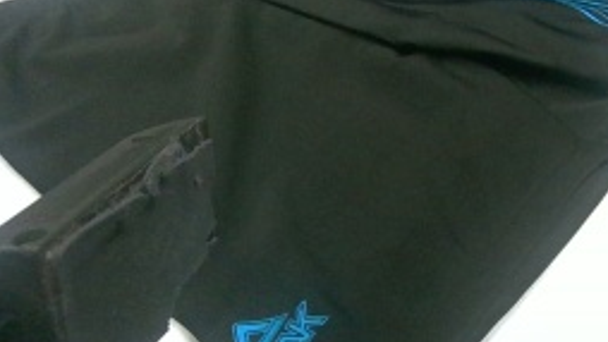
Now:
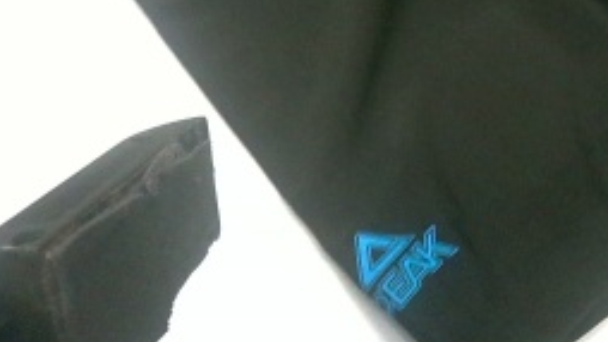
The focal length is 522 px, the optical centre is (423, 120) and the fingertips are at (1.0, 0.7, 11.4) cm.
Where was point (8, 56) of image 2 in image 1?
out of view
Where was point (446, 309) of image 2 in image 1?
out of view
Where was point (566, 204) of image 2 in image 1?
[424, 253]
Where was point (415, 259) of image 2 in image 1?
[290, 335]
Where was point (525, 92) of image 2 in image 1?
[378, 158]
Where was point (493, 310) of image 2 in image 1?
out of view
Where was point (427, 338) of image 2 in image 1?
out of view
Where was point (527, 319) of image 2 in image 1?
out of view
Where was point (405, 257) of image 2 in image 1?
[281, 335]
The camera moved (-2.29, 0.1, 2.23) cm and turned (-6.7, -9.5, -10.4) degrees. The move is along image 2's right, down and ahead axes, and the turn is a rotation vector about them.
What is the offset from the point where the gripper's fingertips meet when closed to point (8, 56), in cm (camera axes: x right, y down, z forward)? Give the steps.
Match in image 1: out of view, so can't triangulate
Depth by eye: about 22.4 cm
Right of the camera: about -18.1 cm
Down from the camera: about -2.8 cm
Offset = (right, down, depth) - fingertips = (-18.1, -2.8, 22.4) - (1.0, 0.7, 11.4) = (-19.1, -3.5, 11.0) cm
Between the fingers? no
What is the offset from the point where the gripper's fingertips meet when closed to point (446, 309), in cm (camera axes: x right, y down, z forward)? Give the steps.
Match in image 1: out of view, so can't triangulate
Depth by eye: about 15.2 cm
Right of the camera = (x - centre x) * depth / focal length = (446 - 423) * 15.2 / 522 = 0.7 cm
Down from the camera = (y - centre y) * depth / focal length = (309 - 120) * 15.2 / 522 = 5.5 cm
Offset = (right, down, depth) - fingertips = (0.7, 5.5, 15.2) - (1.0, 0.7, 11.4) = (-0.3, 4.8, 3.8) cm
Between the fingers? no
